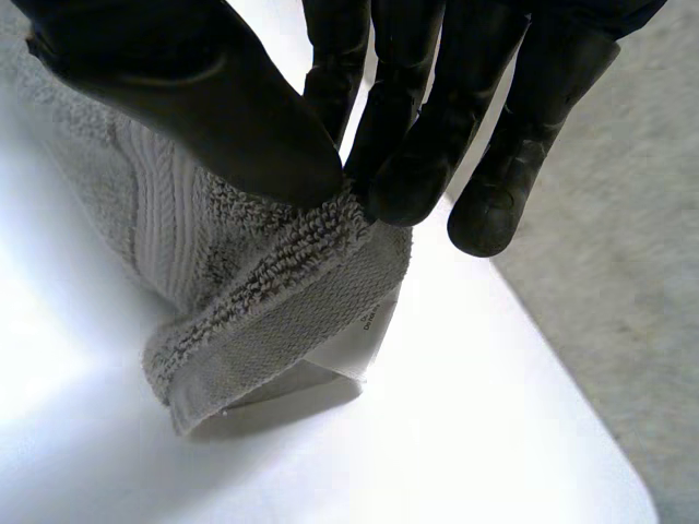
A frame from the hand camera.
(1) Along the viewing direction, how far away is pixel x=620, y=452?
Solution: 631 millimetres.
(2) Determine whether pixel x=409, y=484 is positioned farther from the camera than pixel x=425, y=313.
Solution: No.
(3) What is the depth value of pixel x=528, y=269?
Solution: 683 millimetres.
